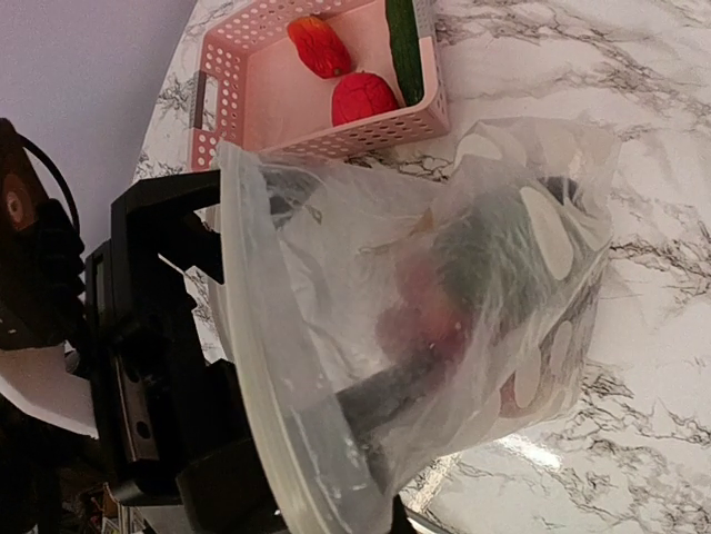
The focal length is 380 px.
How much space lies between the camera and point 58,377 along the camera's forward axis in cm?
11.0

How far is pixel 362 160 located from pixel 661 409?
0.37m

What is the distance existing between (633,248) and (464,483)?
263 mm

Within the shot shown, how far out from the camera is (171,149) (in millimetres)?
573

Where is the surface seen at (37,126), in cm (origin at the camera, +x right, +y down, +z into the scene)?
(-55.2, -24.5, 49.8)

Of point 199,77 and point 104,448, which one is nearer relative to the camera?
point 104,448

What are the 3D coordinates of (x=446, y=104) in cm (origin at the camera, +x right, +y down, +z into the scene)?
(9.4, -15.0, 33.2)

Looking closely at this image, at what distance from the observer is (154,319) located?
0.12 metres

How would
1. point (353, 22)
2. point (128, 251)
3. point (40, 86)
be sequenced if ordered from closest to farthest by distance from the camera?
point (128, 251)
point (353, 22)
point (40, 86)

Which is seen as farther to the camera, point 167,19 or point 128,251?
point 167,19

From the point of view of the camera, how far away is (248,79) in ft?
1.56

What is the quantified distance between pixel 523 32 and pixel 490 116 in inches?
3.85

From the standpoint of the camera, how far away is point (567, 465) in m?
0.27

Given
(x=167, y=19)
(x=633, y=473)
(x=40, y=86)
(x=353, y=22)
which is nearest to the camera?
(x=633, y=473)

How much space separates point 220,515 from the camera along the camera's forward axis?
2.71 inches

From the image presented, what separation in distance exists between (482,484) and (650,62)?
42.1 centimetres

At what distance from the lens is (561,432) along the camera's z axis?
0.28m

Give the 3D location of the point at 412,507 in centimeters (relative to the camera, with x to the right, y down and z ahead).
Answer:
(7.0, 25.6, 34.5)

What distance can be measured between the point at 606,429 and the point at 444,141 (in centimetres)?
30.0

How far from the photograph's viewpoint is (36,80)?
46.2 centimetres

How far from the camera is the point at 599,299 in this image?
26.6 cm

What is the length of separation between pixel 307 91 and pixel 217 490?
0.43 meters
